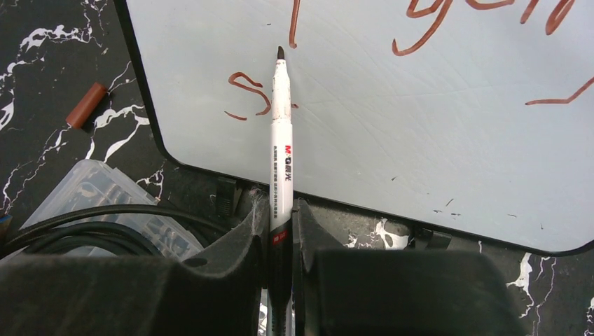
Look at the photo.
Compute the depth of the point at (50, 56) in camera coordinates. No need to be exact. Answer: 27 centimetres.
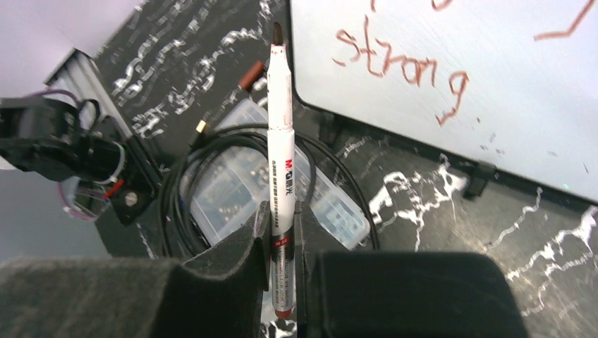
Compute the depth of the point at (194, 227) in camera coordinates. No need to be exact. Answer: 33 centimetres.
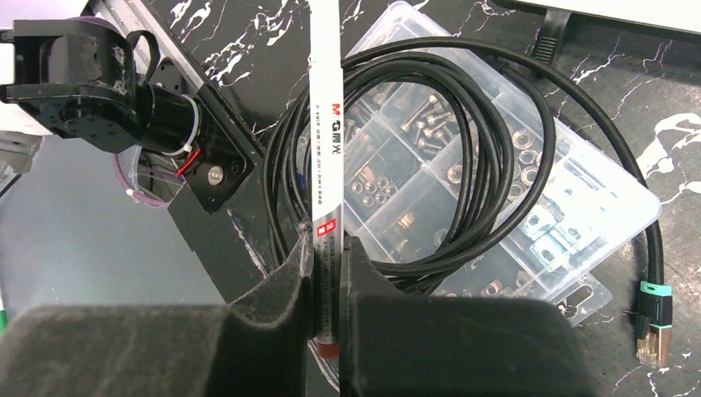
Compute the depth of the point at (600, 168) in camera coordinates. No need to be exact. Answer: 18 centimetres.
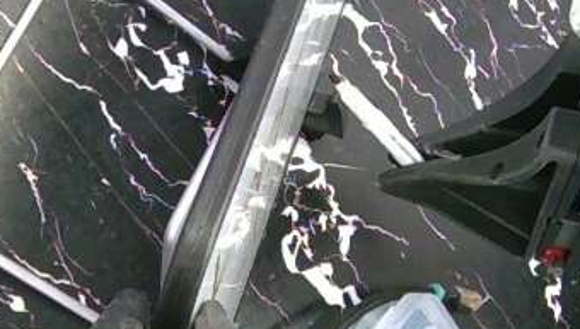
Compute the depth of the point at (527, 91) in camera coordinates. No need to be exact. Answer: 33 centimetres.
